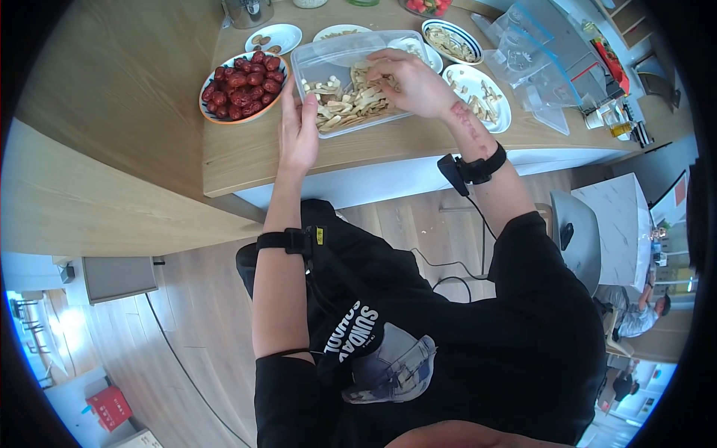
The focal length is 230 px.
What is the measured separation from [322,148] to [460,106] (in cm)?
22.8

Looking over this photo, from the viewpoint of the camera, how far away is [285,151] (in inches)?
12.54

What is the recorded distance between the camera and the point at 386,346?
0.319 m

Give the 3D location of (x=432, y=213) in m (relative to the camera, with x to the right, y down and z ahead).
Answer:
(0.453, -0.020, 1.272)

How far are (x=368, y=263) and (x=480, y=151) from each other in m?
0.312

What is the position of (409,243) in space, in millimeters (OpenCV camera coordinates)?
(308, 148, 1243)

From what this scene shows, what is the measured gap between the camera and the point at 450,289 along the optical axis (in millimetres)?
1146

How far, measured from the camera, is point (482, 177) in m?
0.286

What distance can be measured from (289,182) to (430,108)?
0.219m

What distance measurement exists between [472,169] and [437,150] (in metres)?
0.127

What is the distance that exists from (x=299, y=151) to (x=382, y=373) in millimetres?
344

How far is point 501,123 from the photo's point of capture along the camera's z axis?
1.342 ft

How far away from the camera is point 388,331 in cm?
32.8

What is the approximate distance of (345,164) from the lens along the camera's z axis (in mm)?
398

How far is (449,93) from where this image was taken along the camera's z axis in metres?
0.255

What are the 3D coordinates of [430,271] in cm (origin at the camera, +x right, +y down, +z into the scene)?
(43.5, 31.1, 122.5)

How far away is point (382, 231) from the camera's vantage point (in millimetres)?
1237
